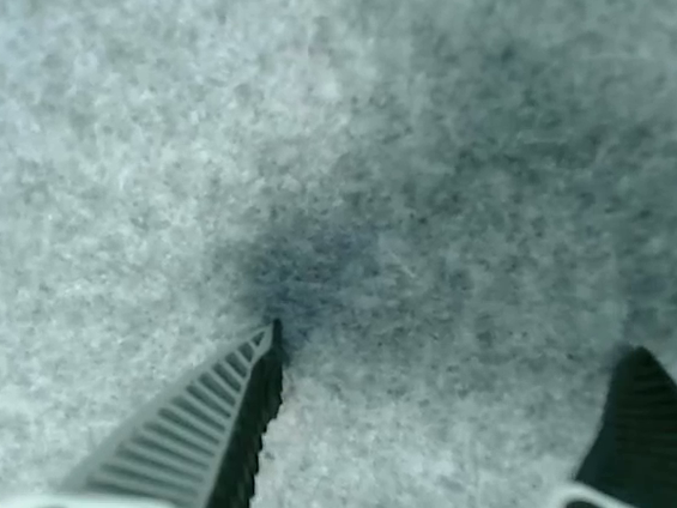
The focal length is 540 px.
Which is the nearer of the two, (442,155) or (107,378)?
(442,155)

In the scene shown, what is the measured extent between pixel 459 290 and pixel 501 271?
1.0 cm

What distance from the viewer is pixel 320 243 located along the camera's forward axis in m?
0.122

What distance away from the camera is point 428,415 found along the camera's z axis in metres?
0.138

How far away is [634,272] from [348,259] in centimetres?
6.4

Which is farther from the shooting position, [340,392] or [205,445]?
[340,392]

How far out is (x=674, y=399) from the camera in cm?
9.9

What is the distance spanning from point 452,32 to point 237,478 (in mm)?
90

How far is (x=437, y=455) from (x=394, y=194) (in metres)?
0.072

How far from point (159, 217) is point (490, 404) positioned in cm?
9.2

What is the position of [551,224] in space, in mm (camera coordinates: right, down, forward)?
(46, -6, 119)

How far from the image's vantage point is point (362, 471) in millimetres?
146

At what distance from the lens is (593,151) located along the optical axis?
0.113m

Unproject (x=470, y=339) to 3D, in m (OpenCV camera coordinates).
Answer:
(0.031, 0.020, 0.130)

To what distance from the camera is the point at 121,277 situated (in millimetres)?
126

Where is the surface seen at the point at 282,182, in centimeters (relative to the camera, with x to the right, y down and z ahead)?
(-1.2, -1.6, 11.7)

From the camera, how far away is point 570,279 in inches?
4.88

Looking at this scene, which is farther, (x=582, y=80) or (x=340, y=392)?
(x=340, y=392)

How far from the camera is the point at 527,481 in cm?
14.6

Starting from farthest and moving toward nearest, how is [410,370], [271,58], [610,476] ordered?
1. [410,370]
2. [271,58]
3. [610,476]

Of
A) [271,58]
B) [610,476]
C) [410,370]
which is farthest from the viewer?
[410,370]

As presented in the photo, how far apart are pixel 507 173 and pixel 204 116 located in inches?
2.55

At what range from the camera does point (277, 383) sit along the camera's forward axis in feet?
0.394
